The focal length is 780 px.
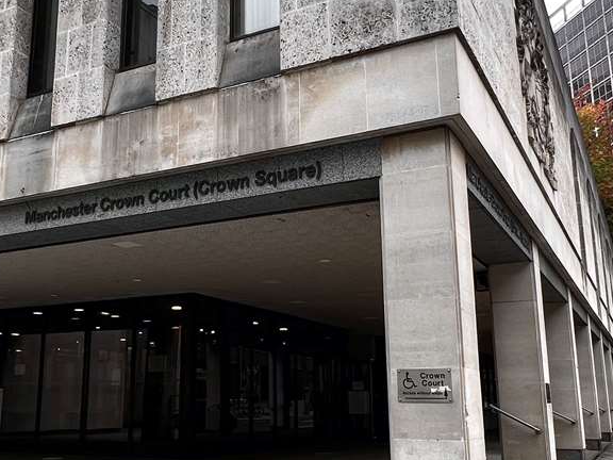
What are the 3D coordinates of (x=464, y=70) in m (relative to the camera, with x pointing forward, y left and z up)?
(8.06, -1.60, 1.65)

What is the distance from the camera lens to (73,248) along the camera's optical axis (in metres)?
12.1

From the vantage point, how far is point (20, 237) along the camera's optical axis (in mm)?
11308

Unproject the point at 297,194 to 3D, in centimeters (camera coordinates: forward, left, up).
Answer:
(889, 12, 43)

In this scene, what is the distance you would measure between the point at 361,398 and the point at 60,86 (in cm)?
1762

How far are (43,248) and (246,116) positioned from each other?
4949 mm

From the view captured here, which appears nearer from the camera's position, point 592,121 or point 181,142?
point 181,142

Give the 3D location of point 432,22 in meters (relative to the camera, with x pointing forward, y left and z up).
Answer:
(7.96, -1.27, 2.14)

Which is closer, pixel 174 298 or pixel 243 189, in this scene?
pixel 243 189

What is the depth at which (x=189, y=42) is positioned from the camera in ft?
30.8

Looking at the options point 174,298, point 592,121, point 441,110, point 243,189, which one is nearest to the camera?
point 441,110

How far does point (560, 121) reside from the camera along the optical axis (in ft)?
61.9

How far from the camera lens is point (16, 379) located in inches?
761

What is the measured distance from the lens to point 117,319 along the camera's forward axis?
17571 millimetres

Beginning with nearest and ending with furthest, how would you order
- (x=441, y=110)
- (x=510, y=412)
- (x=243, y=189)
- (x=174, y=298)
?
1. (x=441, y=110)
2. (x=243, y=189)
3. (x=510, y=412)
4. (x=174, y=298)

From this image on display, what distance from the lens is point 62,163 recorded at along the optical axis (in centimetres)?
1029

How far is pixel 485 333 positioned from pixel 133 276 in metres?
15.0

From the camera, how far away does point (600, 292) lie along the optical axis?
2849 cm

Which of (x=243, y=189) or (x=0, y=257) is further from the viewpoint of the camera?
(x=0, y=257)

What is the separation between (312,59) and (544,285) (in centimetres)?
925

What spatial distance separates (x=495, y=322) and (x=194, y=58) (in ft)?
22.4

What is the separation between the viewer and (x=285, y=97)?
28.5ft

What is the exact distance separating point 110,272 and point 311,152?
21.7 ft
